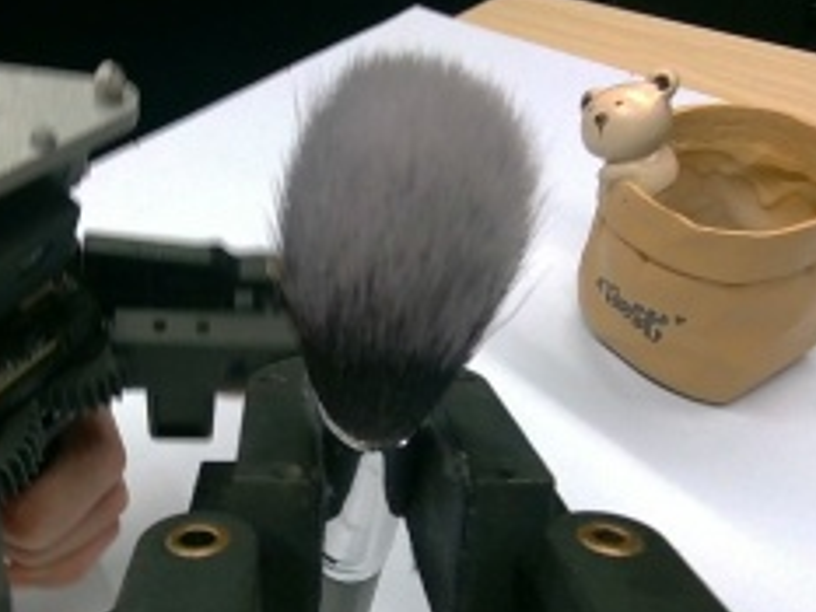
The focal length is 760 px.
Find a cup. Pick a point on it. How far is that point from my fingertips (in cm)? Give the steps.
Where the fingertips would meet: at (356, 421), depth ≈ 11.2 cm
Cup: at (719, 257), depth ≈ 22.5 cm
Ahead = object depth - fingertip depth = 22.5 - 11.2 = 11.3 cm
Right of the fingertips ≈ 11.7 cm
Down from the fingertips ≈ -4.2 cm
Straight-line distance = sqrt(ahead^2 + right^2 + down^2) = sqrt(11.3^2 + 11.7^2 + (-4.2)^2) = 16.8 cm
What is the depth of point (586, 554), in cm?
6.6
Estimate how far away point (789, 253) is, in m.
0.220
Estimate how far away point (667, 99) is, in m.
0.233
